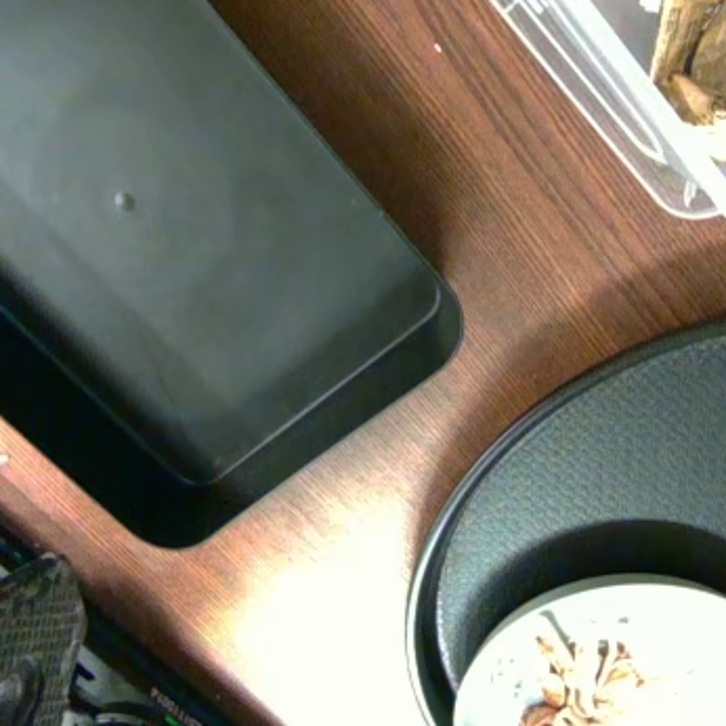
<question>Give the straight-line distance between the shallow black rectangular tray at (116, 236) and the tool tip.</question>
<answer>roughly 25.9cm</answer>
